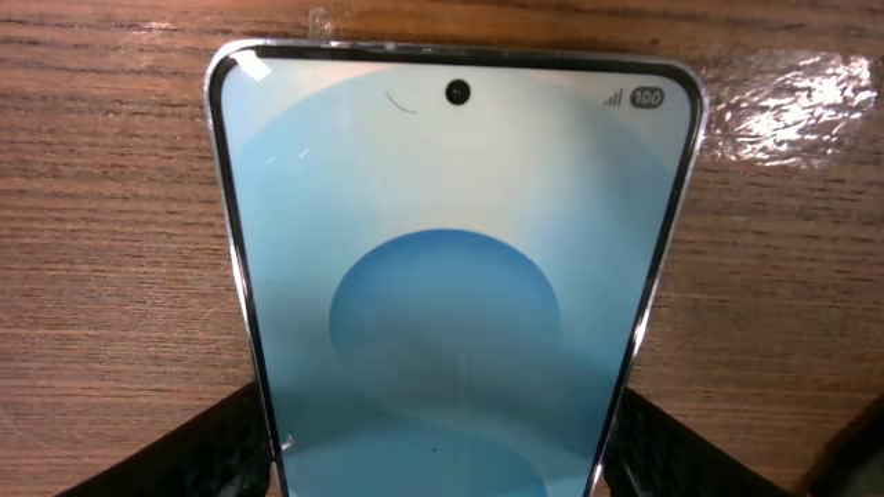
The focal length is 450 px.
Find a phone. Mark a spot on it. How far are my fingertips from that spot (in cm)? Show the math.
Where the fingertips would meet: at (438, 408), depth ≈ 9.5 cm
Phone: at (456, 178), depth ≈ 6.5 cm
Ahead = object depth - fingertip depth = 6.5 - 9.5 = -3.0 cm
Right of the fingertips ≈ 0.3 cm
Down from the fingertips ≈ -4.4 cm
Straight-line distance = √(ahead² + right² + down²) = √((-3.0)² + 0.3² + (-4.4)²) = 5.3 cm
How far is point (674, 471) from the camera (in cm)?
6.9
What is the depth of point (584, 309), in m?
0.076
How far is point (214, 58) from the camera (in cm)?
6.6
